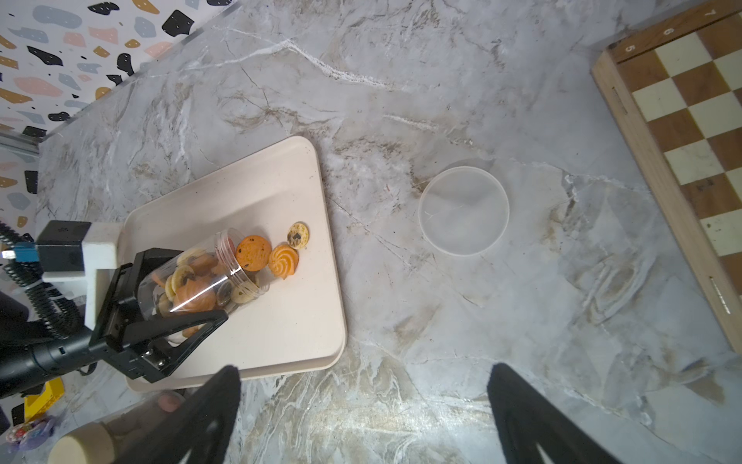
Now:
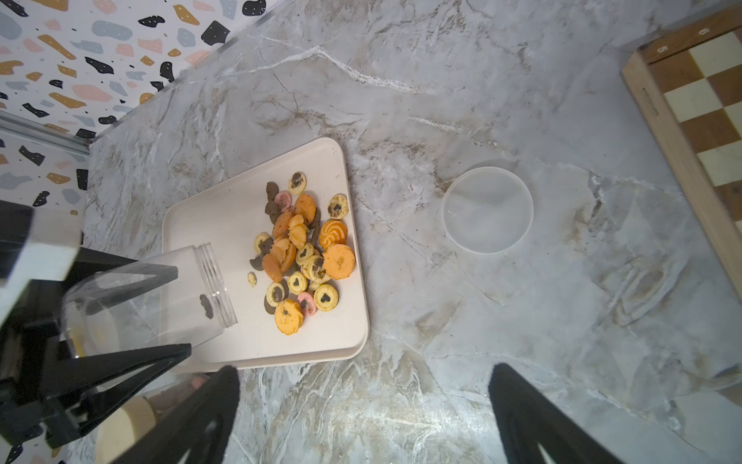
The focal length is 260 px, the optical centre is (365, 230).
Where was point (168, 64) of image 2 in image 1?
[126, 56]
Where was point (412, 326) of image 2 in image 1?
[391, 332]
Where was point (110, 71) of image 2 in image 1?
[59, 62]
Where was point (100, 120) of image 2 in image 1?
[50, 116]
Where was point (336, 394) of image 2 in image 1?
[313, 406]
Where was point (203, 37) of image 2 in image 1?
[164, 27]
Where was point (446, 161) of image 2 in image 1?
[422, 160]
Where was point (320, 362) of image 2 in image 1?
[296, 373]
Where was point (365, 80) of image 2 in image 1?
[338, 76]
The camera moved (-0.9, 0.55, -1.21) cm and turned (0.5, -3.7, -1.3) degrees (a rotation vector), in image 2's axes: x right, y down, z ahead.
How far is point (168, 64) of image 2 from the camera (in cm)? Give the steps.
In image 1: (126, 56)
Lens distortion: small, but non-square pixels can throw off triangulation
Estimated depth ≈ 55.0 cm
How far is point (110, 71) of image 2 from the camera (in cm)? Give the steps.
In image 1: (59, 62)
Lens distortion: small, but non-square pixels can throw off triangulation
Estimated depth ≈ 54.5 cm
